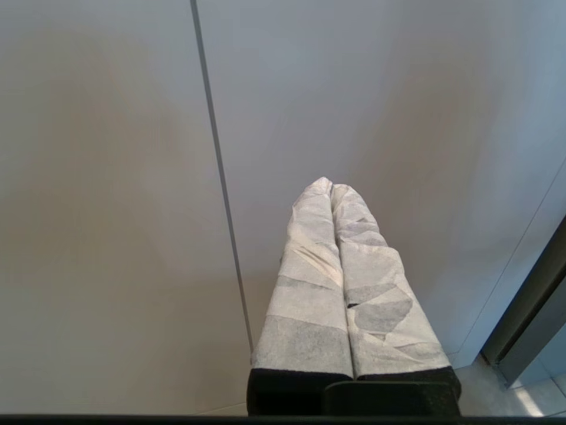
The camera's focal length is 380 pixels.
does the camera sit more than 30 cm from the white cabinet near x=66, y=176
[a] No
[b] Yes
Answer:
[b] Yes
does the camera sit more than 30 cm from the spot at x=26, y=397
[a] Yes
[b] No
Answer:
[a] Yes
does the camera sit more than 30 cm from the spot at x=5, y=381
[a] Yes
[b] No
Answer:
[a] Yes
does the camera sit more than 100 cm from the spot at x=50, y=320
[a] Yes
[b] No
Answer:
[b] No
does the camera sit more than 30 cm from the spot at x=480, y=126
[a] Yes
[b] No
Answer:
[a] Yes
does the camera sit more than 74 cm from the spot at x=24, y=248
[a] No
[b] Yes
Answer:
[a] No
